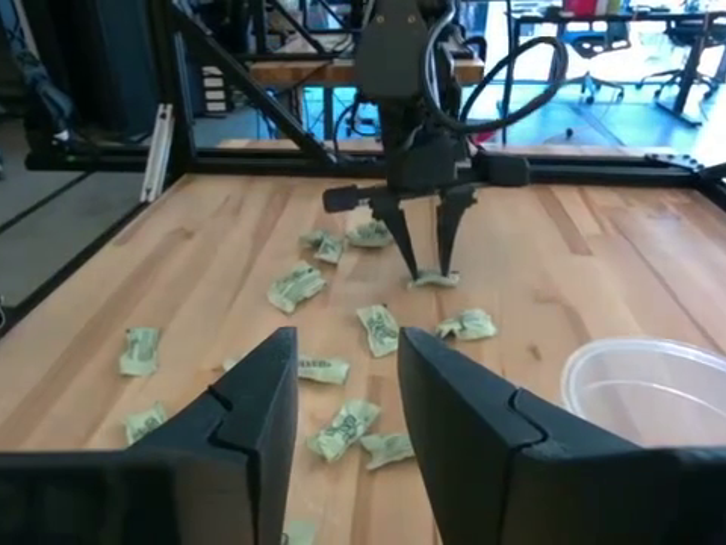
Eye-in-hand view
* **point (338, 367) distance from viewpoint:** 36.5 centimetres.
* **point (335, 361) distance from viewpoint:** 37.3 centimetres.
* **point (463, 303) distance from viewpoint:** 45.8 centimetres.
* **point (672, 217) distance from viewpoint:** 62.1 centimetres.
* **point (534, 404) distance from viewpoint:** 7.3 centimetres.
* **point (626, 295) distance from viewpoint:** 47.4 centimetres.
